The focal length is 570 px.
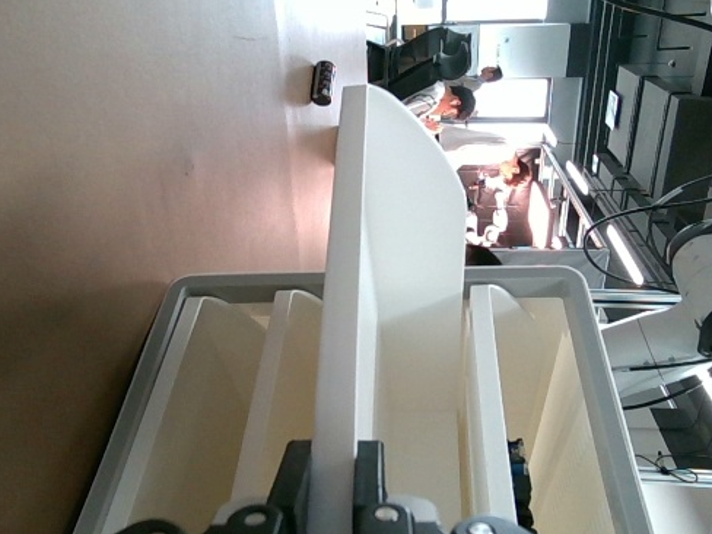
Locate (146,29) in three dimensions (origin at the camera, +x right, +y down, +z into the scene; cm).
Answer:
(-13.5, -15.3, 36.5)

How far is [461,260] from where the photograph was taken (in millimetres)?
345

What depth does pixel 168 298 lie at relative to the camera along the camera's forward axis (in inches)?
15.61

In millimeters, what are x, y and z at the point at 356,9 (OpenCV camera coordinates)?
(2, -573, 1246)

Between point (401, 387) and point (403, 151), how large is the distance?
18.9cm

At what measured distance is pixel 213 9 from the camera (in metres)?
0.469

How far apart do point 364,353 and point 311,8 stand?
0.732m

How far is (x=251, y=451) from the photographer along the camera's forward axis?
31.5 cm

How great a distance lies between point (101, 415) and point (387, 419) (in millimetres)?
185

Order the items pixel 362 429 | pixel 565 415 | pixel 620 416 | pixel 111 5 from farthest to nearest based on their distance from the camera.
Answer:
pixel 565 415 > pixel 111 5 > pixel 620 416 > pixel 362 429

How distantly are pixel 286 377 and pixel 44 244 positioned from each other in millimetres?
159

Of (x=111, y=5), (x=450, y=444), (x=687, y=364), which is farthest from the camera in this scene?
(x=687, y=364)

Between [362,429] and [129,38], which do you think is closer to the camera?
[362,429]

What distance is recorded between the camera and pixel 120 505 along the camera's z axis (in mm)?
305

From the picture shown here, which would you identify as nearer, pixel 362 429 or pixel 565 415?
pixel 362 429

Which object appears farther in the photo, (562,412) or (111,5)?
(562,412)

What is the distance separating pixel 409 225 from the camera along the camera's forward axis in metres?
0.320

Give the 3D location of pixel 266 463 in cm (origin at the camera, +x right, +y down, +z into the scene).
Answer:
(-5.0, 11.0, 31.9)

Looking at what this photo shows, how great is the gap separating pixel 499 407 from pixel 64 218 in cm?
25.1

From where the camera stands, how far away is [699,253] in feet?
2.344

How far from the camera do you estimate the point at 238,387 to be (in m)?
0.443

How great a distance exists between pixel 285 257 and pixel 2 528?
0.473 metres

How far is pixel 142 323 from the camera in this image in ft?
1.215
